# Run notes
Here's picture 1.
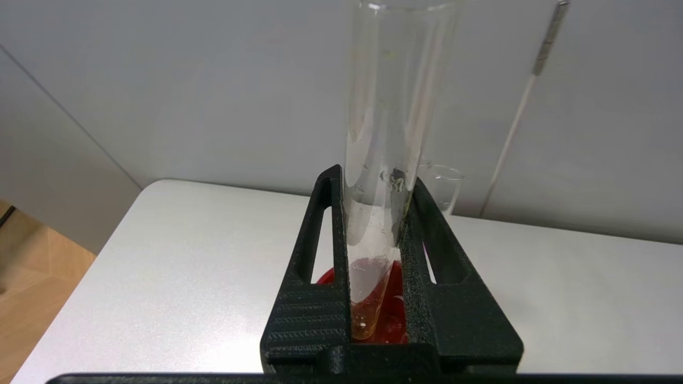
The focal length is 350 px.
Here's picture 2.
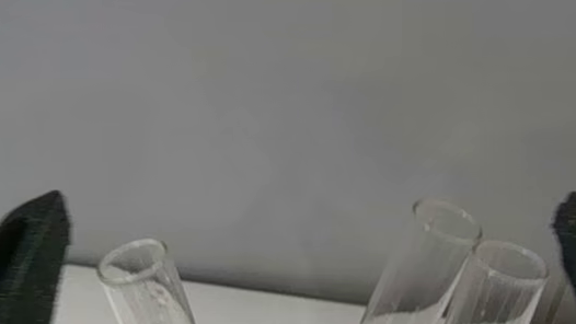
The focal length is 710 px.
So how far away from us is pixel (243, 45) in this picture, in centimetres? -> 26.0
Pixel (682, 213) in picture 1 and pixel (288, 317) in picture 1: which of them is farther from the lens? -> pixel (682, 213) in picture 1
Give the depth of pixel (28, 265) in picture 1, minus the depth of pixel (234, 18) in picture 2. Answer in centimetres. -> 111.0
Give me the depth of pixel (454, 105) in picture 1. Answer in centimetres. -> 24.7
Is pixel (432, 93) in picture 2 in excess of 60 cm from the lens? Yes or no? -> no
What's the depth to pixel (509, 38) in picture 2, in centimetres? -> 23.9
